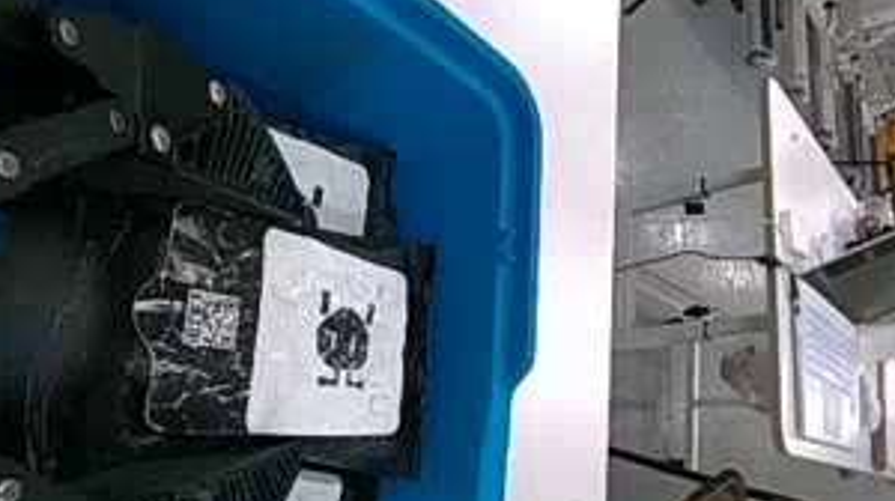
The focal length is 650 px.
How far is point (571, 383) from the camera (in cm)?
40.5
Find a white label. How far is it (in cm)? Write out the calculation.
Position in the image: (326, 386)
Opposite edges: (321, 432), (340, 254)
Apparent size = √((340 - 321)² + (432 - 254)²) = 179 px
Real size ≈ 5.7 cm
Distance from the camera = focal length · real size / apparent size = 650 · 5.7 / 179 = 20.7 cm
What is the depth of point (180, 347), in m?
0.167
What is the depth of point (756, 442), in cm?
299.3
